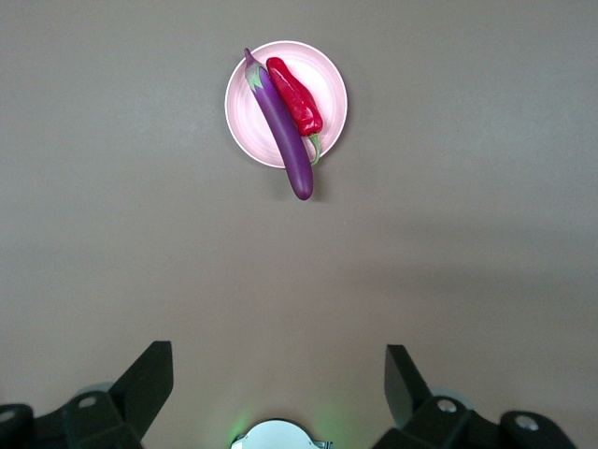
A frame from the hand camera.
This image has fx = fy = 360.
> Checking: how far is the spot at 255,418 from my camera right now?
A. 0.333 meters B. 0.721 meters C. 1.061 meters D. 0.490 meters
B
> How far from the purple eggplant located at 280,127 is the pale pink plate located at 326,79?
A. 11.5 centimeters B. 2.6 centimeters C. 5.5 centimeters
A
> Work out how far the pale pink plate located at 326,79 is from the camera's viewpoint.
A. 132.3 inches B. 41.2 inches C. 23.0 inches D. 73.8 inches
C
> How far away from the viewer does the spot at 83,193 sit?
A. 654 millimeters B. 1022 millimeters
A
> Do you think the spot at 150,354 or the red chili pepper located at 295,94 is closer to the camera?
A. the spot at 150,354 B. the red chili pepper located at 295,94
A
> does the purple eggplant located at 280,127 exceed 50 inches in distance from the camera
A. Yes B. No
B
